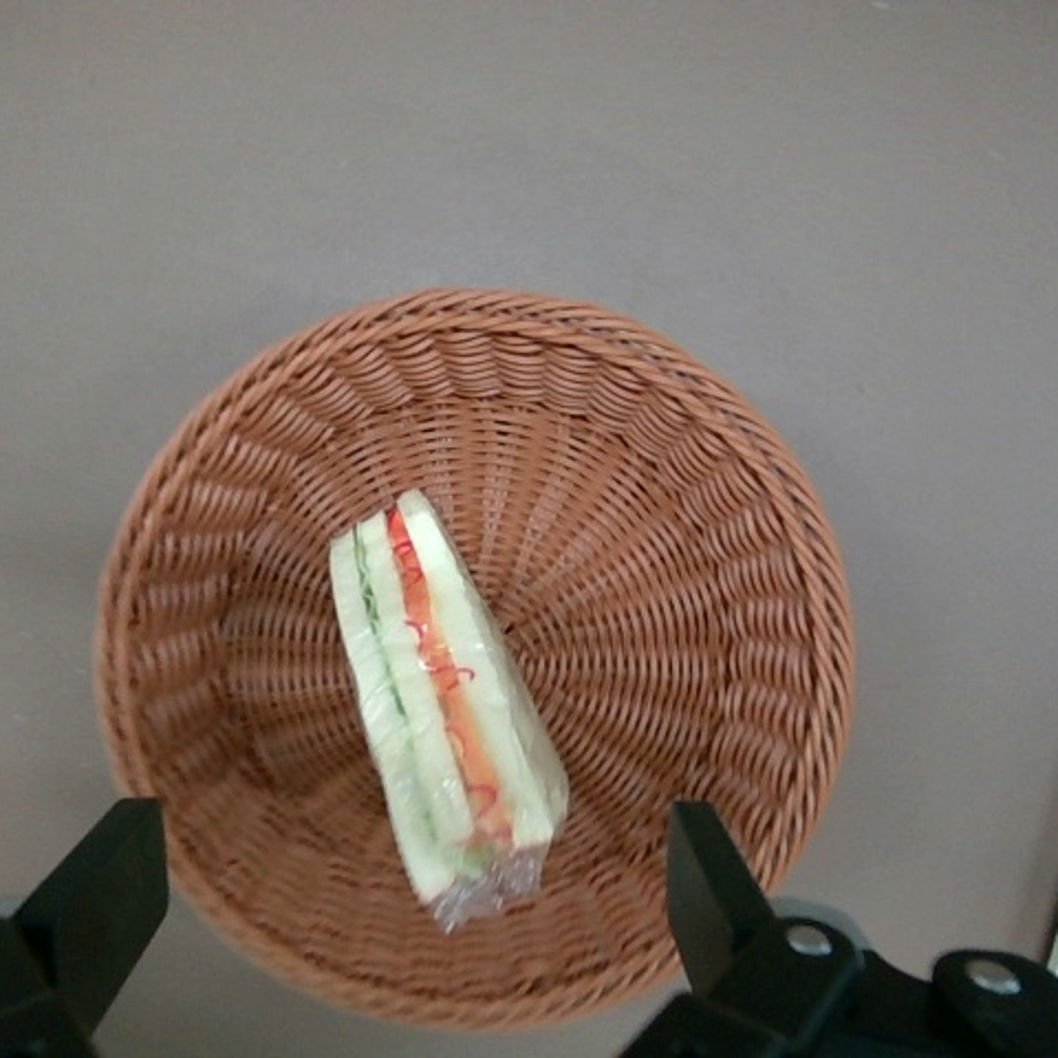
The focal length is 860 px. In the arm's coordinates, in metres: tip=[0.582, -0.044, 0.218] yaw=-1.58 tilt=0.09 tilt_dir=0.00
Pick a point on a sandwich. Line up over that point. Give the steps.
Sandwich: at (444, 706)
Spot straight below the gripper: (449, 667)
Offset right in the picture ≈ -0.002 m
Offset up in the picture ≈ -0.012 m
Picture right, in the arm's axes = (cos(yaw), sin(yaw)) = (cos(-1.58), sin(-1.58)) = (-0.009, -1.000)
Picture up, in the arm's axes = (-sin(yaw), cos(yaw)) = (1.000, -0.009)
Move = offset right · picture right + offset up · picture up = -0.002 · (-0.009, -1.000) + (-0.012) · (1.000, -0.009) = (-0.012, 0.002) m
Goal = tip + move = (0.582, -0.044) + (-0.012, 0.002) = (0.570, -0.042) m
Length of the move = √((-0.012)² + 0.002²) = 0.012 m
Already lined up (within 0.02 m)? 0.012 < 0.02, so yes
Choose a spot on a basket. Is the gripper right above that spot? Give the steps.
Basket: at (699, 576)
Spot straight below the gripper: (449, 667)
Offset right in the picture ≈ 0.105 m
Offset up in the picture ≈ 0.021 m
Picture right, in the arm's axes = (cos(yaw), sin(yaw)) = (cos(-1.58), sin(-1.58)) = (-0.009, -1.000)
Picture up, in the arm's axes = (-sin(yaw), cos(yaw)) = (1.000, -0.009)
Move = offset right · picture right + offset up · picture up = 0.105 · (-0.009, -1.000) + 0.021 · (1.000, -0.009) = (0.020, -0.105) m
Goal = tip + move = (0.582, -0.044) + (0.020, -0.105) = (0.602, -0.149) m
Length of the move = √(0.020² + (-0.105)²) = 0.107 m
Lined up (within 0.02 m)? 0.107 ≥ 0.02, so no
